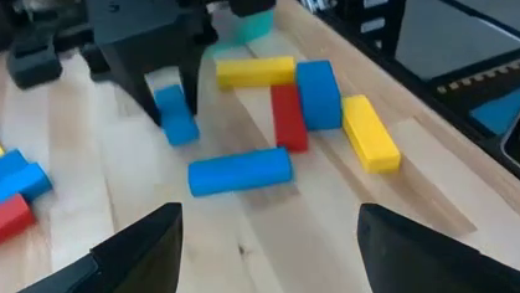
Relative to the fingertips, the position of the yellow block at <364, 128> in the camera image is higher.
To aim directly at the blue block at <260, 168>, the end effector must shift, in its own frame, down.
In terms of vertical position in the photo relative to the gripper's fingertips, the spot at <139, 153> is further up.
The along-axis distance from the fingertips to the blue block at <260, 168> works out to 17 centimetres.
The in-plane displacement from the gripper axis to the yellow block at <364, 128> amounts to 9 centimetres right and 3 centimetres down.
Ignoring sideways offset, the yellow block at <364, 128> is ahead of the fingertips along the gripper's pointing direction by 20 centimetres.
